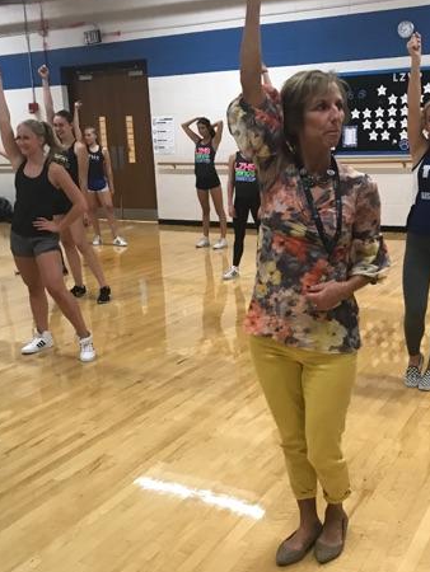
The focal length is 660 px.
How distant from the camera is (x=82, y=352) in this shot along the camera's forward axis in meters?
4.44

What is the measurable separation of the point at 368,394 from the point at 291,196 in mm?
2044

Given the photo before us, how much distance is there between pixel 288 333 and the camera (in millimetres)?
1936

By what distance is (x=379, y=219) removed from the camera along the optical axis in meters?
1.97

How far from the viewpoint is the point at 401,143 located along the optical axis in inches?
348

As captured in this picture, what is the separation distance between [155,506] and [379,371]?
1883 millimetres

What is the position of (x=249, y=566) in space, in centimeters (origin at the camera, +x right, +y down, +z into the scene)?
(12, 96, 220)

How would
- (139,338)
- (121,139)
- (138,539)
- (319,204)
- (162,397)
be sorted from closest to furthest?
(319,204) → (138,539) → (162,397) → (139,338) → (121,139)

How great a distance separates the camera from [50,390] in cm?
393

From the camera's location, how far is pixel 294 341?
6.34 ft

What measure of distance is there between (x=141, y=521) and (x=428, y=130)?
2.36 metres

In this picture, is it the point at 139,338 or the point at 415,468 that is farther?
the point at 139,338

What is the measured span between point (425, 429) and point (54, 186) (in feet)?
8.67

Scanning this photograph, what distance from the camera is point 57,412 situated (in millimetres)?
3609

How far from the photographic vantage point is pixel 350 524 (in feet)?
7.90

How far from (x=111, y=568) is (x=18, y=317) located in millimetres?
3704

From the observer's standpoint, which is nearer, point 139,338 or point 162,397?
point 162,397

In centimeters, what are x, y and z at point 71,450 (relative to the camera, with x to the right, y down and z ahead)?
(-69, 79, 314)

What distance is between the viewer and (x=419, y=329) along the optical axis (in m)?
3.66

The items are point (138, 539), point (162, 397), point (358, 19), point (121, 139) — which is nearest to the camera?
point (138, 539)

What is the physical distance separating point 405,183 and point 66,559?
25.3 feet

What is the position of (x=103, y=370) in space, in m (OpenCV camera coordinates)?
(-0.71, 0.54, 4.23)

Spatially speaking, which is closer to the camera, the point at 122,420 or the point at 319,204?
the point at 319,204
